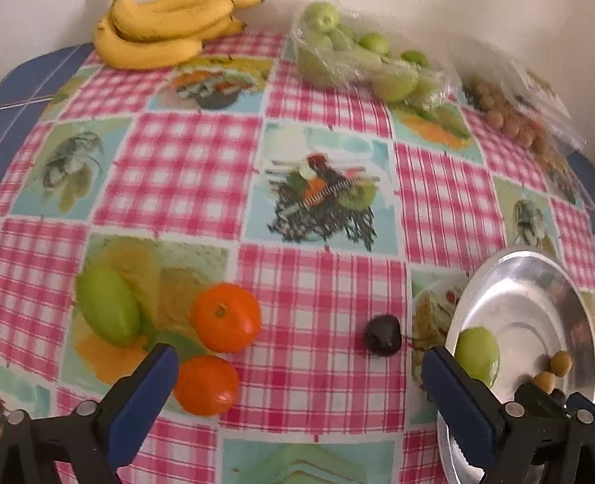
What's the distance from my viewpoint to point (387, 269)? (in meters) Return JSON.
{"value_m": 0.205}
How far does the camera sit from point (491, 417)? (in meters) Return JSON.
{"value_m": 0.058}
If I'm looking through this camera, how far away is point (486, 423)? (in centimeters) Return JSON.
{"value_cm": 5.7}
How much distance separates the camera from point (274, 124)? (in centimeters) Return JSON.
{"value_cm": 24.8}
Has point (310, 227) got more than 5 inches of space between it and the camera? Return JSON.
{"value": true}
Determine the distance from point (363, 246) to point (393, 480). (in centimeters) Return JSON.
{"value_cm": 17.2}
